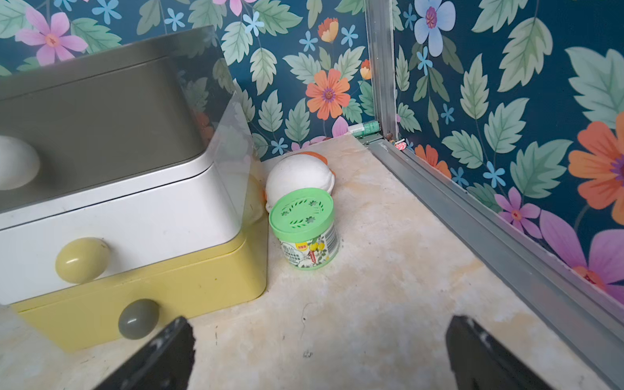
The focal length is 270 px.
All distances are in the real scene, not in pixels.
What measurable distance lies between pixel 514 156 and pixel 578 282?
0.14 meters

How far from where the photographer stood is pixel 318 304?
248 millimetres

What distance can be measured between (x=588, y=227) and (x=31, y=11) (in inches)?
27.84

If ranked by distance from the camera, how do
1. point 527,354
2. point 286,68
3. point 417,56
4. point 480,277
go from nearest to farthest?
point 527,354
point 480,277
point 417,56
point 286,68

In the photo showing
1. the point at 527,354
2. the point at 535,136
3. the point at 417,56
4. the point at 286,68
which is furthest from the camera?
the point at 286,68

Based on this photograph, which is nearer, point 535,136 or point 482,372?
point 482,372

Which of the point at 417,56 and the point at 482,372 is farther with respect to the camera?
the point at 417,56

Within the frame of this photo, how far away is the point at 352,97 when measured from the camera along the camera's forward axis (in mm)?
524

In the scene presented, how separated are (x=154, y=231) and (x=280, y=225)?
0.11 m

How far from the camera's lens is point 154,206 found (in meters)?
0.19

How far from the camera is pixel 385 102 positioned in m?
0.51

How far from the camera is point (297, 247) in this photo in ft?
0.86

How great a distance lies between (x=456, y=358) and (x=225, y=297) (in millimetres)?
201

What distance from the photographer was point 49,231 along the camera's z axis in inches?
7.28

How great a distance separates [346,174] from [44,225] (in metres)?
0.34

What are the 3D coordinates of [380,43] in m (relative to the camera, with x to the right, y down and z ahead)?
(0.122, -0.251, 0.458)

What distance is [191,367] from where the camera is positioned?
11.5cm

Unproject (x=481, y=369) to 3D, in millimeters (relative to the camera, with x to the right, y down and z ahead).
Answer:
(48, 46, 78)

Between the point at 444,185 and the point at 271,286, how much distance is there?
0.26 metres

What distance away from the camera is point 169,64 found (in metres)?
0.16

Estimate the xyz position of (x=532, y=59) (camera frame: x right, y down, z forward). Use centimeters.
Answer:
(22.2, -12.7, 25.9)

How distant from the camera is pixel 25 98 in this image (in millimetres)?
145
